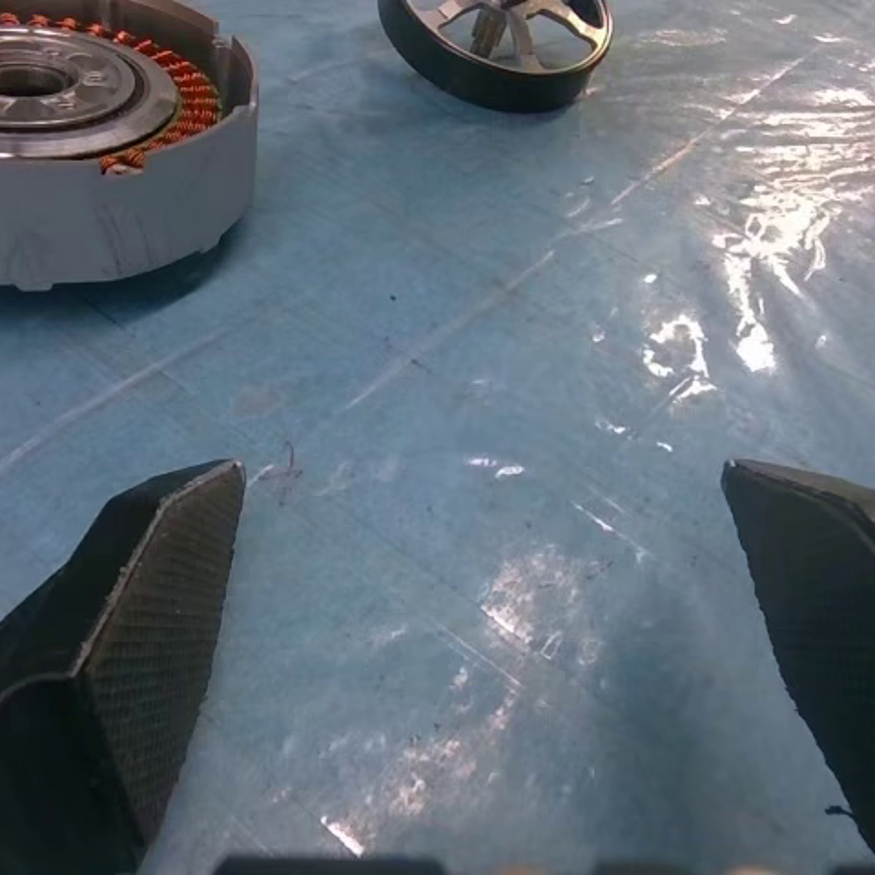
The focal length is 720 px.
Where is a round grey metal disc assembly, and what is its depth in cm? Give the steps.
Location: (491, 72)
Edges: (401, 56), (604, 56)
Span in pixels = 604 − 401 = 203 px
True span ≈ 6.8 cm
Depth = focal length × true span ÷ span in pixels = 720 × 6.8 ÷ 203 = 24.1 cm
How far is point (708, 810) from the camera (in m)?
0.097
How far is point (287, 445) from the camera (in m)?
0.123
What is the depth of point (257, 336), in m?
0.138
